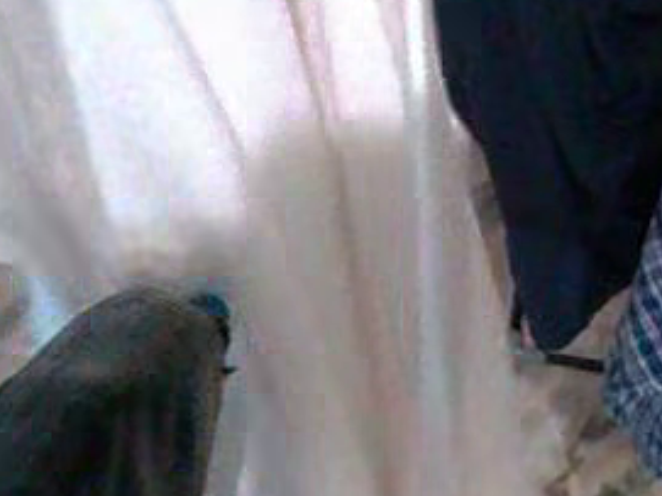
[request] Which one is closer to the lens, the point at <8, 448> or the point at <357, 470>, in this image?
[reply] The point at <8, 448>.
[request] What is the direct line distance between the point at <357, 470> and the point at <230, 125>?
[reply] 1.7 inches.
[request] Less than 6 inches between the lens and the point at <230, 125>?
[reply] Yes.
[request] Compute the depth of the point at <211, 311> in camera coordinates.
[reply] 3.8 inches.
